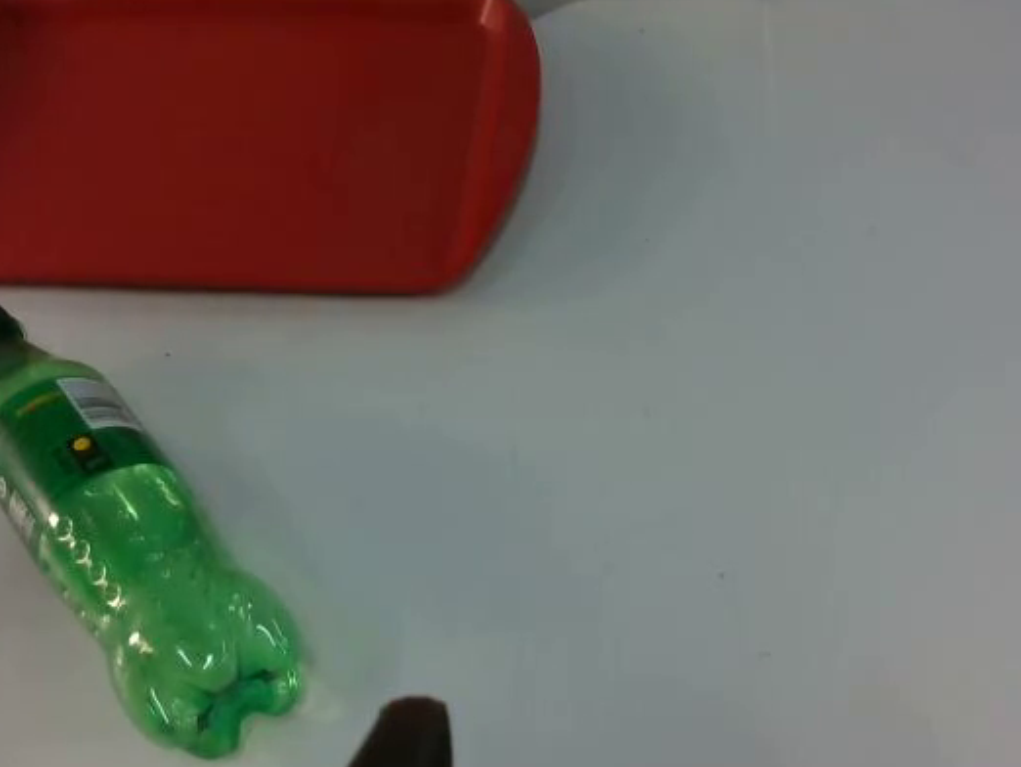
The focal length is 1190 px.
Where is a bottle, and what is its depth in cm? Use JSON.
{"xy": [198, 638], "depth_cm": 40.3}
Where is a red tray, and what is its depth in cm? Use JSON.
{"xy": [177, 139], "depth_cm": 65.9}
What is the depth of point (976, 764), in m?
0.406
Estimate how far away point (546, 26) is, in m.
0.716
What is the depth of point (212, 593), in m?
0.415
